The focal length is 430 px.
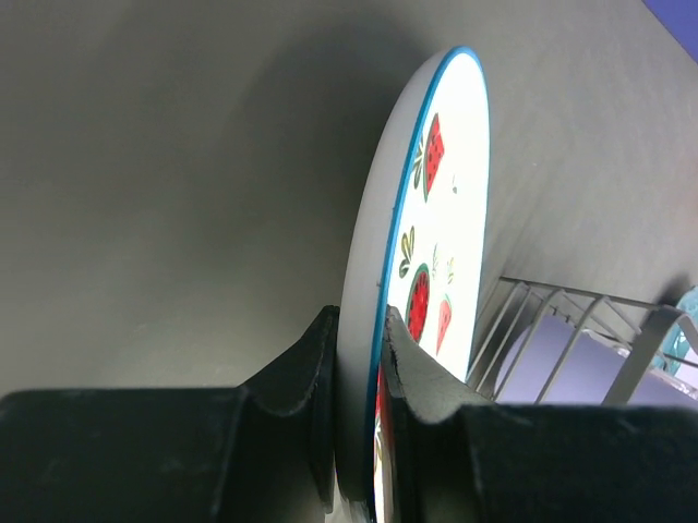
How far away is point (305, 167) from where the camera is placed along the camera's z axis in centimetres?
18.8

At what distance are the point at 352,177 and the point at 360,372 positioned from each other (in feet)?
0.419

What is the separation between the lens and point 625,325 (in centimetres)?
51.9

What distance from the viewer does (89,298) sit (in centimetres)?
15.5

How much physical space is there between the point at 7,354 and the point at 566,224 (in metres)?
0.362

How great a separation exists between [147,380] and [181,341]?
0.021 meters

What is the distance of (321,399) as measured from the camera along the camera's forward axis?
0.078m

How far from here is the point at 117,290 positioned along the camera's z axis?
0.523ft

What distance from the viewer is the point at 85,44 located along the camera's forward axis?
129 millimetres

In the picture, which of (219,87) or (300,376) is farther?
(219,87)

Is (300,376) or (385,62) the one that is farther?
(385,62)

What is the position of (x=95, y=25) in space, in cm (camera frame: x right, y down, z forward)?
(-8.0, -7.3, 12.9)

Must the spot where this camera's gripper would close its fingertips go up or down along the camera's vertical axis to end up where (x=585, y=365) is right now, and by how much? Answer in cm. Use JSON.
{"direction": "down", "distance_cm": 5.2}

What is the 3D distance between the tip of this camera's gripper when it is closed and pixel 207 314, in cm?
7.4

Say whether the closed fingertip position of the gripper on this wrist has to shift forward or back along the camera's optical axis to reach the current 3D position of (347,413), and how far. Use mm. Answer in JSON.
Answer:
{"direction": "back", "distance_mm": 54}

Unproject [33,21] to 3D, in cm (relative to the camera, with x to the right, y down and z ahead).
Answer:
(-9.2, -6.9, 12.1)

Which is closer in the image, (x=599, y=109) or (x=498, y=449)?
(x=498, y=449)

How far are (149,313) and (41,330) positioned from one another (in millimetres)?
36

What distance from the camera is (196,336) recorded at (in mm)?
185

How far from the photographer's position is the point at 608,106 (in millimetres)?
322

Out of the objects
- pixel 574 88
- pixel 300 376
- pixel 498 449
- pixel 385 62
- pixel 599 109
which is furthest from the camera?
pixel 599 109

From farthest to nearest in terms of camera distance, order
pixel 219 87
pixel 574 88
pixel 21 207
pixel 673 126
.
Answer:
pixel 673 126
pixel 574 88
pixel 219 87
pixel 21 207

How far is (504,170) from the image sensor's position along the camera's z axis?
0.273m

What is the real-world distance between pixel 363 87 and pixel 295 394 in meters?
0.156

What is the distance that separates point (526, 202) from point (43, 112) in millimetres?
277

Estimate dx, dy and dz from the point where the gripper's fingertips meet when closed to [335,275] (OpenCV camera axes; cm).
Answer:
(-1.1, -1.3, 7.0)

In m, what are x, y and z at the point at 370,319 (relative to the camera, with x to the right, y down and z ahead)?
(0.004, 0.013, 0.096)
